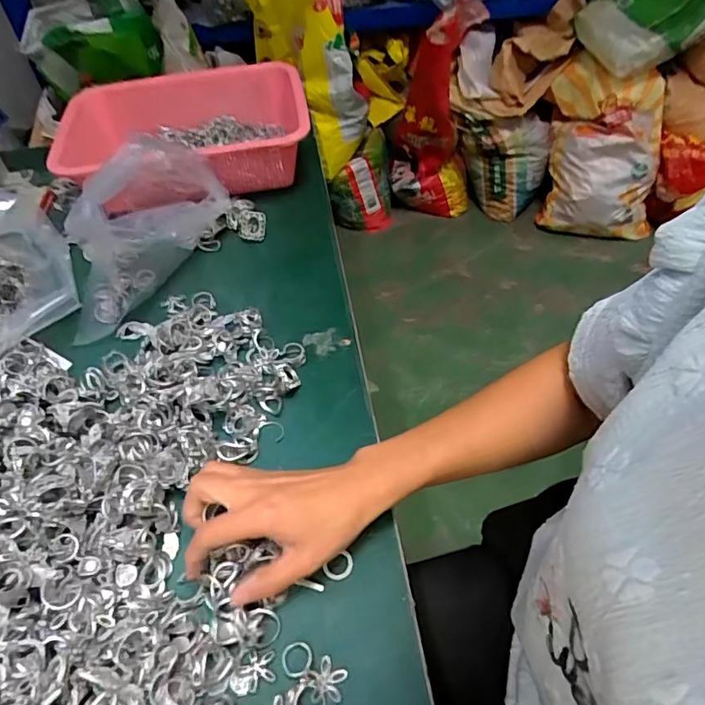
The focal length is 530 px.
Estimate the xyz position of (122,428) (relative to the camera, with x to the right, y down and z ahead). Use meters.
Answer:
(-0.194, 0.064, 0.448)

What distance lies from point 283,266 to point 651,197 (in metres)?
1.579

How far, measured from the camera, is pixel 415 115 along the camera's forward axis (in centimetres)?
160.1

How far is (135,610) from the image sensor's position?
0.360 m

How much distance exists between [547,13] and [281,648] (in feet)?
6.911

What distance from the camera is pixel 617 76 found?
1.519 meters

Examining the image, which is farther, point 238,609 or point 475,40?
point 475,40

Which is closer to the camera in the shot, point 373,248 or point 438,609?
point 438,609

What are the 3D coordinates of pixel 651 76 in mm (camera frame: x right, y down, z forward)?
(871, -806, 1540)

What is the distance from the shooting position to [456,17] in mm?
1606

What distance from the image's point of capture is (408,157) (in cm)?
176.5

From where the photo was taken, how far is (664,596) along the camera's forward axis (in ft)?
0.655

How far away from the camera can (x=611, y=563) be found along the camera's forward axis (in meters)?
0.218

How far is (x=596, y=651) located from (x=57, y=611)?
1.066 feet

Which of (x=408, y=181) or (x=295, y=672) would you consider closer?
(x=295, y=672)

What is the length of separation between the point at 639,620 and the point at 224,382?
13.23 inches

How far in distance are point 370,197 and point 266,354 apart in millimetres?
1416

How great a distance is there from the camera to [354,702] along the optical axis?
0.321 metres

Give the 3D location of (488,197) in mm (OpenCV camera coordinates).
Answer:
(478, -547, 1863)

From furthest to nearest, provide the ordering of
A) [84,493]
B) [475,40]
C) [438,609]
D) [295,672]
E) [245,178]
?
[475,40], [245,178], [438,609], [84,493], [295,672]

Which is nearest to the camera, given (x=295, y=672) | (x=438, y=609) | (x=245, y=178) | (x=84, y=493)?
(x=295, y=672)

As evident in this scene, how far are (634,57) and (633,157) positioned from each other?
0.287m

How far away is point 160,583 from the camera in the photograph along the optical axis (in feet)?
1.209
